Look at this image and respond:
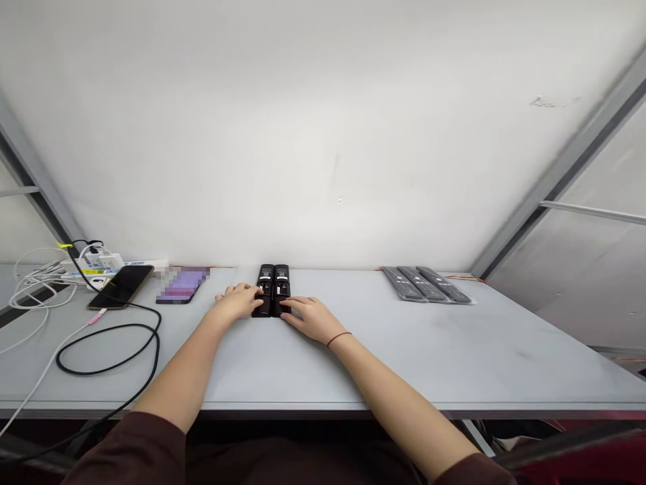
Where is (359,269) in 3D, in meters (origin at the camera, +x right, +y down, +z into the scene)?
(0.105, 0.111, 0.682)

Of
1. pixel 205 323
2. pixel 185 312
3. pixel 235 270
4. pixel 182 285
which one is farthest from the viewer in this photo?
pixel 235 270

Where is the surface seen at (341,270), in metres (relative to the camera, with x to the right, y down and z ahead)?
(0.051, 0.113, 0.672)

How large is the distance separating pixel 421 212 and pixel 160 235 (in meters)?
0.678

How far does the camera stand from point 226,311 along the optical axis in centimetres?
32.7

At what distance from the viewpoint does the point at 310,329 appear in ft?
1.215

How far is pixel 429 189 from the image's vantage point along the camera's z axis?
0.540m

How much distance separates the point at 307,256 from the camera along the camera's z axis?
0.617 meters

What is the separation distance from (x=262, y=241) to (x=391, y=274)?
1.226 ft

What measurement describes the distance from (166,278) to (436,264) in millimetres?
775

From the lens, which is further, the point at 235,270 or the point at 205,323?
the point at 235,270

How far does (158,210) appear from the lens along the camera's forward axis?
0.470m

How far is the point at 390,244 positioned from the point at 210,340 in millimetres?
523

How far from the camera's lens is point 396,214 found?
22.59 inches

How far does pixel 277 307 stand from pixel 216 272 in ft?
0.788

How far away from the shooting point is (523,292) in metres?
0.749

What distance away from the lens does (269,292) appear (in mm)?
487

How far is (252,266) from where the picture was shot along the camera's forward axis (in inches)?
23.27

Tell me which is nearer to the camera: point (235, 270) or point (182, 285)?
point (182, 285)

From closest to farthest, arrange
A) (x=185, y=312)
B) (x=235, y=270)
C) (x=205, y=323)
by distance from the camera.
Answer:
(x=205, y=323) < (x=185, y=312) < (x=235, y=270)

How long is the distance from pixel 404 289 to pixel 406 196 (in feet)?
0.967

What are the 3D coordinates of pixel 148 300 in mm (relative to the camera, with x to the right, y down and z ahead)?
(-391, 175, 411)
